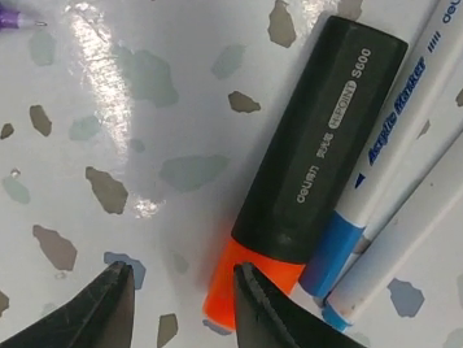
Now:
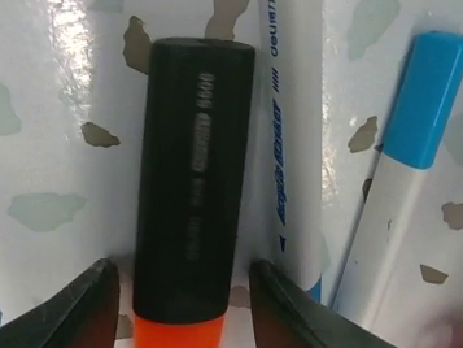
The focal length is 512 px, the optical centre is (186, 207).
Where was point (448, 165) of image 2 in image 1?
out of view
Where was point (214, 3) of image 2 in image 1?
out of view
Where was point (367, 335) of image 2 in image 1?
on the gripper
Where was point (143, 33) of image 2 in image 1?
[286, 12]
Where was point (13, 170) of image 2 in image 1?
[168, 137]
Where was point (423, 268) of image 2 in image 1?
out of view
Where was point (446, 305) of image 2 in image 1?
out of view
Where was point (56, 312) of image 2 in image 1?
on the gripper
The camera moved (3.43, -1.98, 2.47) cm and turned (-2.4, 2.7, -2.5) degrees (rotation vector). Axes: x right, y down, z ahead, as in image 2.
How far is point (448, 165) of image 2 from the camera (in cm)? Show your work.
In image 1: out of view, so can't triangulate
Depth by eye ≈ 13.4 cm
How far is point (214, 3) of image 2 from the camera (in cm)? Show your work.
In image 1: out of view, so can't triangulate
Depth by eye ≈ 11.7 cm
